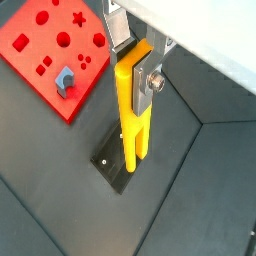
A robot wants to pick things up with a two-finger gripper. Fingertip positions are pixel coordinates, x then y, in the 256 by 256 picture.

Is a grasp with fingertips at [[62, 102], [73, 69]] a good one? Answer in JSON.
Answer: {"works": true}

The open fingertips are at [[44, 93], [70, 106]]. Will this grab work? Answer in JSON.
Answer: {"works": false, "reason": "slips"}

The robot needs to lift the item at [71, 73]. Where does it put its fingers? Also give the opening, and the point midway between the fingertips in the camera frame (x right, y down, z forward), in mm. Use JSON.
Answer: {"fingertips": [[54, 76], [79, 84]], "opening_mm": 58, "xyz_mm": [-142, -86, 381]}

